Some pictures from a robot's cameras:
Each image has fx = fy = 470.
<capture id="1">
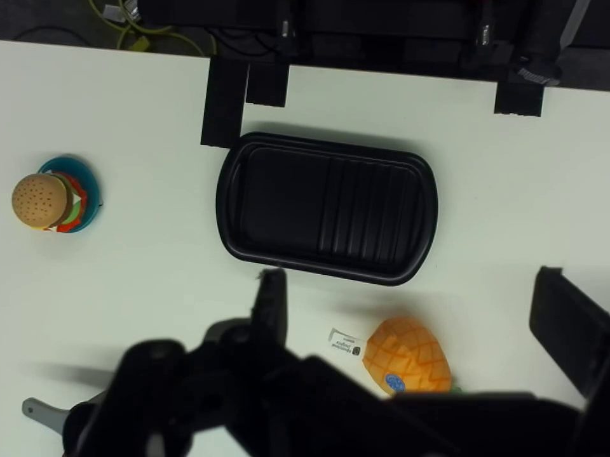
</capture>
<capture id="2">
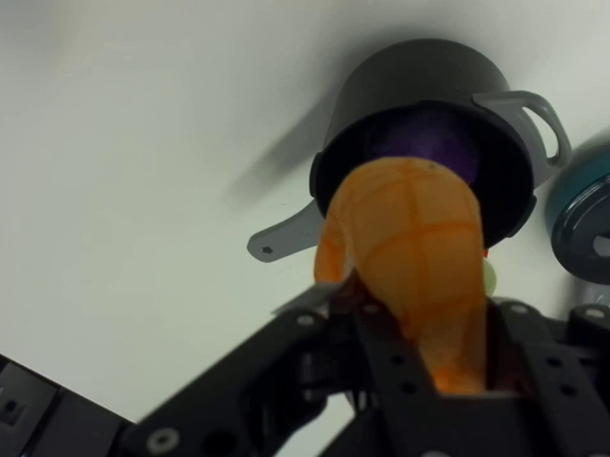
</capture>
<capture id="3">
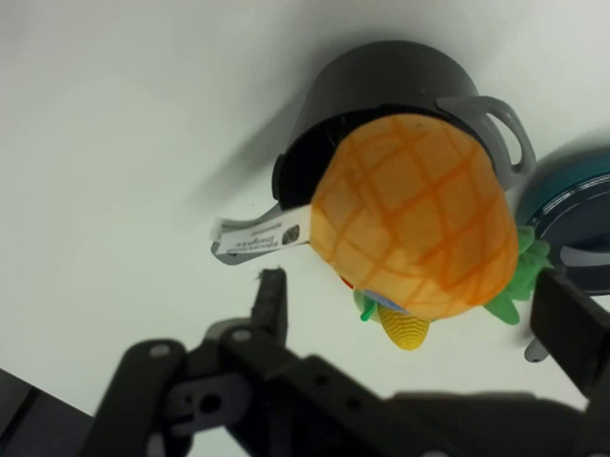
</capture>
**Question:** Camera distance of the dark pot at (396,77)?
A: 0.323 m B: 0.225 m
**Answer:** B

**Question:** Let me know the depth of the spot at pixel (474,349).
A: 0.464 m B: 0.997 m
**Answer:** A

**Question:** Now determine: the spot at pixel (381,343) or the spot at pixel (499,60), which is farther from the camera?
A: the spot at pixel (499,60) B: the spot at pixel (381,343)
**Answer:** B

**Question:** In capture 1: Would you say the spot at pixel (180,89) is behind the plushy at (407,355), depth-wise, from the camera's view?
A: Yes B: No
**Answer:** A

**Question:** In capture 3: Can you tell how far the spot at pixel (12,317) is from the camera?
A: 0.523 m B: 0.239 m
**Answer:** A

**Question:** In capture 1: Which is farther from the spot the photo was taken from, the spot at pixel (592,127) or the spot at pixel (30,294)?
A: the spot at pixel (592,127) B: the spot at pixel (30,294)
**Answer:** B

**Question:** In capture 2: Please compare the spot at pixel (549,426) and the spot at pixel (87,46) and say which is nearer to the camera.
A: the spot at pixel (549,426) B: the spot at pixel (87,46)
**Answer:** A

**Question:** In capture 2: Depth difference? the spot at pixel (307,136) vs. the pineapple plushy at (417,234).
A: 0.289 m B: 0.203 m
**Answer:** B

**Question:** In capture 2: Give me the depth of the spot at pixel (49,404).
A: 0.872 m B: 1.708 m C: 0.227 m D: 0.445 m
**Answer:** B

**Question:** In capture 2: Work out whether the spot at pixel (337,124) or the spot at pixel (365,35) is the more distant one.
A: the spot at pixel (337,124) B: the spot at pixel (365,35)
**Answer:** B

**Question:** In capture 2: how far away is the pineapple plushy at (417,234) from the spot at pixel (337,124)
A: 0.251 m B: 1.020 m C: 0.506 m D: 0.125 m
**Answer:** D

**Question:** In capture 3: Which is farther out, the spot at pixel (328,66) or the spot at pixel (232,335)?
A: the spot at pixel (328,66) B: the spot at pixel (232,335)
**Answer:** A

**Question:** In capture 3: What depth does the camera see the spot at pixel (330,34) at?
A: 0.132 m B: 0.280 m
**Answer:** B

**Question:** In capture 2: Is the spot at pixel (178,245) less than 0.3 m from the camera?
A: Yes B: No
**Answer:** B

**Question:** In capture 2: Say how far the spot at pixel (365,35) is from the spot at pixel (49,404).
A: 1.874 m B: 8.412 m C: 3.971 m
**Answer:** A

